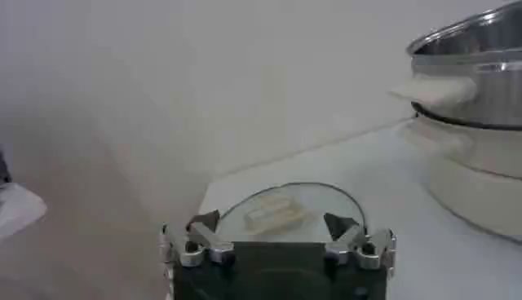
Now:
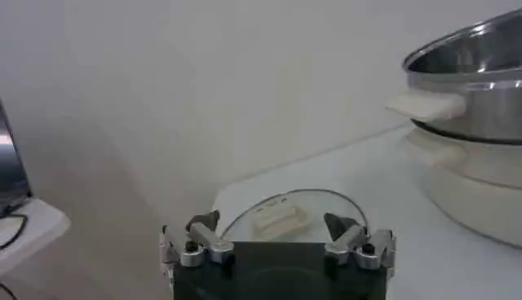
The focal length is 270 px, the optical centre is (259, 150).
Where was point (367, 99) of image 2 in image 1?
[366, 92]
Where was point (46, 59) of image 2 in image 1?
[33, 38]
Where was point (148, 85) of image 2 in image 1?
[140, 70]
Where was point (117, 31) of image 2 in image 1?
[109, 12]
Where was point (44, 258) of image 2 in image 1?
[28, 249]
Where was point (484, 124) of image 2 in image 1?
[496, 109]
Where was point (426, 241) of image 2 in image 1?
[425, 237]
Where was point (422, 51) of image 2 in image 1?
[428, 38]
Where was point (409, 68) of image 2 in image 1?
[415, 52]
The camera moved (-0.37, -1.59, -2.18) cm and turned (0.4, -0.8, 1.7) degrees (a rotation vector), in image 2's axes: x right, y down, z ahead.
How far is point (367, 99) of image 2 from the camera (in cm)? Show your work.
In image 1: (366, 92)
Lens distortion: small
Without the rotation = (366, 92) rotated by (-0.4, 0.8, -1.7) degrees = (368, 90)
Shift in y = 90 - 99 = -9 px, too small to triangulate
Depth ≈ 66.5 cm
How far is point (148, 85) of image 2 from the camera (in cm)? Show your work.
In image 1: (140, 70)
Lens distortion: small
Without the rotation = (140, 70) rotated by (-0.4, 0.8, -1.7) degrees = (142, 76)
Shift in y = 76 - 85 = -9 px, too small to triangulate
Depth ≈ 66.2 cm
